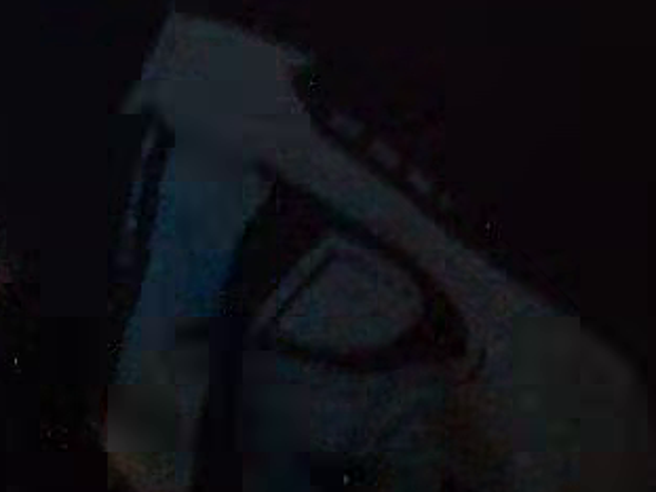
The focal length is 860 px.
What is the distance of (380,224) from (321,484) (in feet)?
0.068

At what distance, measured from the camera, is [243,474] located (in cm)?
6.7

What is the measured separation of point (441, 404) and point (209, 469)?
0.062 ft

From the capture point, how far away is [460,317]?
2.53 inches

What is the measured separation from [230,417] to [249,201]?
17mm

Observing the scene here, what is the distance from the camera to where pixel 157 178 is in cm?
6.3

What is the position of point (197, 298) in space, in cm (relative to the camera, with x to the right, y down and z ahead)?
(-1.0, 0.4, 6.4)

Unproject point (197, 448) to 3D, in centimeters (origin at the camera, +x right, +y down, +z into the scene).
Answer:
(-1.0, 1.6, 6.7)

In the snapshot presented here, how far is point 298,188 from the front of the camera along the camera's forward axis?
0.063 m

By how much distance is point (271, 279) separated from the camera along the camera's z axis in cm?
6.4

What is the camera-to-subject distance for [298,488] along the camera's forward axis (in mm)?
66

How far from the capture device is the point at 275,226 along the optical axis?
63 mm

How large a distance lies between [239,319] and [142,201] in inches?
0.45

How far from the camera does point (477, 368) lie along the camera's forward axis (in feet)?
0.212

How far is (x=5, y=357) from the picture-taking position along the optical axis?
0.222 ft

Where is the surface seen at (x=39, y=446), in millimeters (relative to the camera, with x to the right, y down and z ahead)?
(-24, 16, 69)
